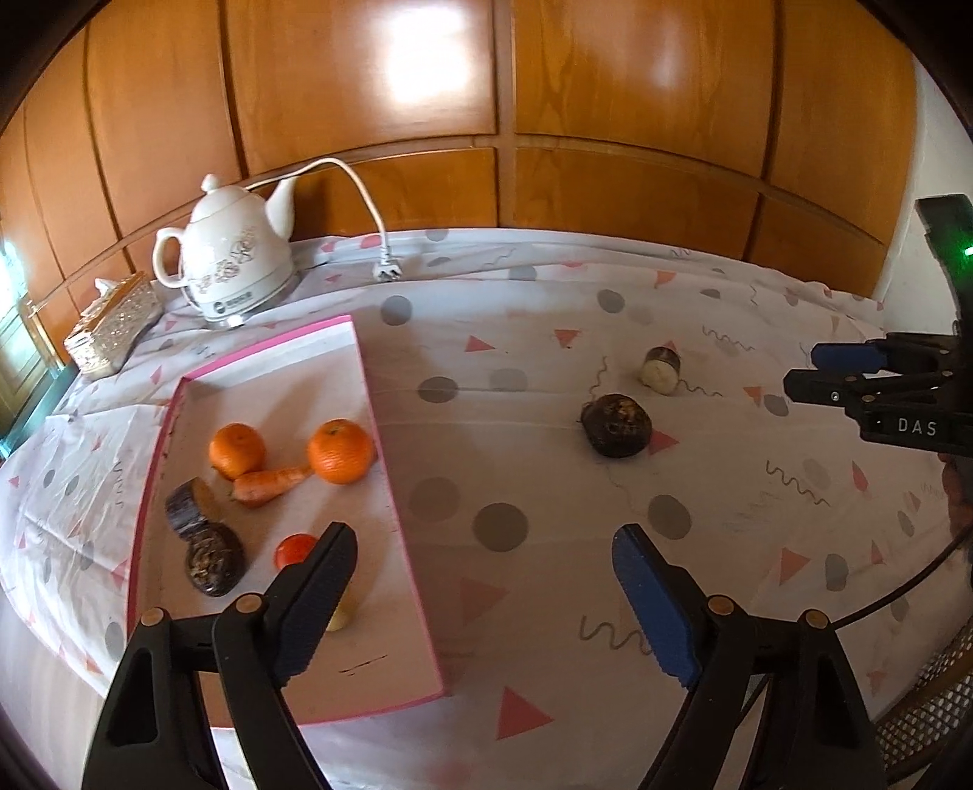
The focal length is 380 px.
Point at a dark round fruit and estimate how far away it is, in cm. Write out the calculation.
Position in the image: (615, 423)
Endpoints: (602, 395), (632, 456)
Apparent size = √((632 - 602)² + (456 - 395)²) = 68 px
True size ≈ 4.5 cm
Distance = focal length · true size / apparent size = 380 · 4.5 / 68 = 25.1 cm
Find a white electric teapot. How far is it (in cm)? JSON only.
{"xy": [234, 267], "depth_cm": 33.9}
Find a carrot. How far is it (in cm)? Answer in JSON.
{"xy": [268, 484], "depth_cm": 20.4}
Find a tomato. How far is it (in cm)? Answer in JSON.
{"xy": [294, 550], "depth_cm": 16.7}
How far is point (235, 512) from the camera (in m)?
0.206
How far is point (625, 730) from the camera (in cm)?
12.2
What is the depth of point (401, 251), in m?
0.461
